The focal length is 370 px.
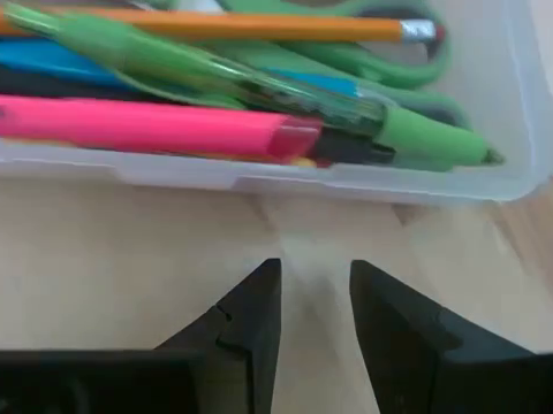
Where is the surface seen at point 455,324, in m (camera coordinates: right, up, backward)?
(0.032, -0.021, -0.067)

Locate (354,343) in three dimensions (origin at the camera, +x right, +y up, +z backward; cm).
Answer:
(2.5, -4.3, -11.9)

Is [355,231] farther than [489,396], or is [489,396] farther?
[355,231]

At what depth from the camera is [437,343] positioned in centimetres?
6.0

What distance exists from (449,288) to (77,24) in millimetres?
137

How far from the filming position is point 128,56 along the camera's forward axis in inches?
3.63

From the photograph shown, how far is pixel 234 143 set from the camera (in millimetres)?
93

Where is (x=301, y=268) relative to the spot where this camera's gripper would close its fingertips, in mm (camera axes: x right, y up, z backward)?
(-4, -1, -12)

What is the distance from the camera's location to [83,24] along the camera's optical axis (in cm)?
9.0

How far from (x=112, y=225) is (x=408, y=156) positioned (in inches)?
3.50

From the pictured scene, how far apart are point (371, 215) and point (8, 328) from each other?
0.11 meters

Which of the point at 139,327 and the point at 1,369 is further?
the point at 139,327

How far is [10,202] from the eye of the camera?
10.7 centimetres

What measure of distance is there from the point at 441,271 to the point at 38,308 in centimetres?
12.7

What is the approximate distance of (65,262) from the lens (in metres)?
0.11

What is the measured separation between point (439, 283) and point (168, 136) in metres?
0.10

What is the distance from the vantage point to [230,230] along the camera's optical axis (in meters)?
0.12

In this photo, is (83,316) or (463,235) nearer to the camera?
(83,316)

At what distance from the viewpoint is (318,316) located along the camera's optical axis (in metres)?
0.12

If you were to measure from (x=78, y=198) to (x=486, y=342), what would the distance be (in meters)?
0.11

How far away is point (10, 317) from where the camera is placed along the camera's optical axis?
0.10m

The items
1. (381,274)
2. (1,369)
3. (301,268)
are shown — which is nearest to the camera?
(1,369)

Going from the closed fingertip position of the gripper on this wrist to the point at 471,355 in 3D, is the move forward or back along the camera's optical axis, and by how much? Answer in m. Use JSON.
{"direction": "back", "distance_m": 0.053}

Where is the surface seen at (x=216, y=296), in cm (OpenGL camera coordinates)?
(-1.8, -2.7, -11.3)

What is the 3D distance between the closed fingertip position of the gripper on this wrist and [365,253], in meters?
0.03

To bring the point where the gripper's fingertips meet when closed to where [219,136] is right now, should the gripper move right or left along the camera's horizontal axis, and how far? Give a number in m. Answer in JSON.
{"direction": "left", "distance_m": 0.026}

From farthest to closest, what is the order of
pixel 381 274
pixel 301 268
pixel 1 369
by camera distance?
pixel 301 268, pixel 381 274, pixel 1 369
